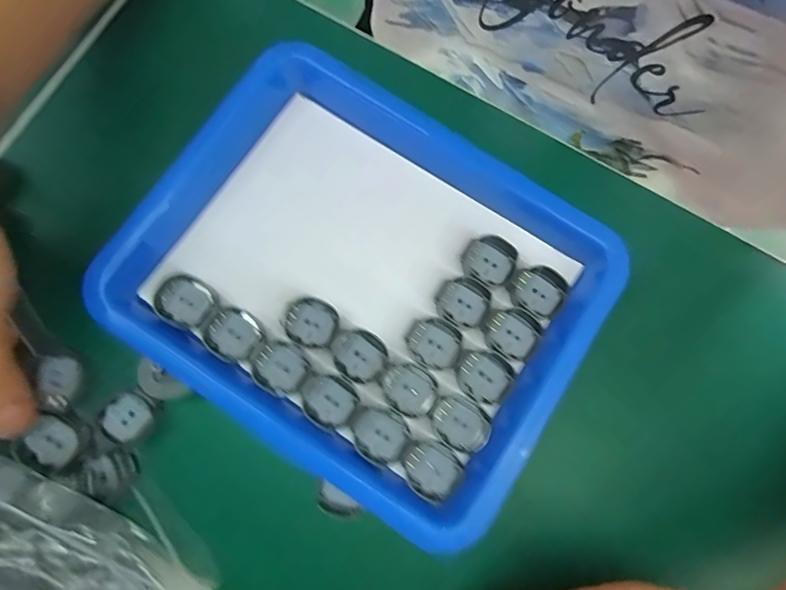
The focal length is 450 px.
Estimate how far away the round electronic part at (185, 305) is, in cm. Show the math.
Edge pixels: (162, 284), (210, 316)
True span: about 2.9 cm
Span in the image = sqrt((210 - 162)^2 + (316 - 284)^2) = 58 px
Depth = focal length * true span / span in the image = 450 * 2.9 / 58 = 22.5 cm
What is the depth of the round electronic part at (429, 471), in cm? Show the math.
Edge pixels: (407, 454), (456, 486)
True span: about 2.8 cm
Span in the image = sqrt((456 - 407)^2 + (486 - 454)^2) = 59 px
Depth = focal length * true span / span in the image = 450 * 2.8 / 59 = 21.4 cm
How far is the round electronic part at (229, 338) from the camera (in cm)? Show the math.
Edge pixels: (214, 317), (254, 350)
True span: about 2.6 cm
Span in the image = sqrt((254 - 214)^2 + (350 - 317)^2) = 52 px
Depth = focal length * true span / span in the image = 450 * 2.6 / 52 = 22.5 cm
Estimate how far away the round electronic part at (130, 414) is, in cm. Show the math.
Edge pixels: (98, 418), (156, 418)
True span: about 2.8 cm
Span in the image = 156 - 98 = 58 px
Depth = focal length * true span / span in the image = 450 * 2.8 / 58 = 21.7 cm
